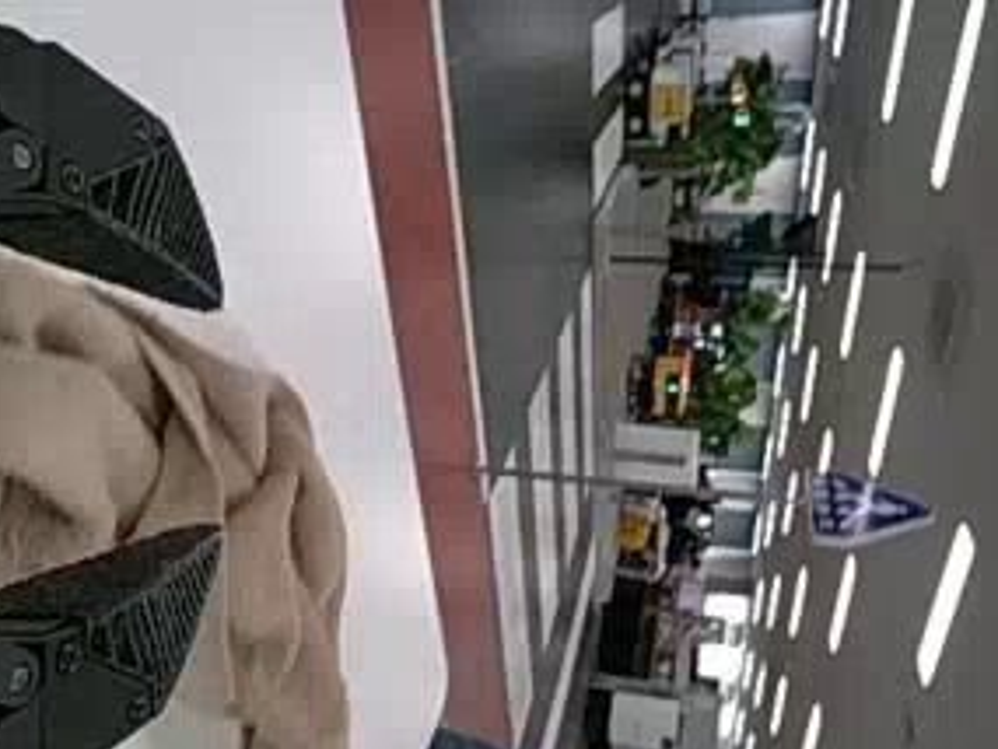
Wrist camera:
Where would you grab the triangular sign, its right or left side, to pull it in toward the middle of the image? left
Counting pixel columns from the left edge, does the triangular sign come after the middle column? yes
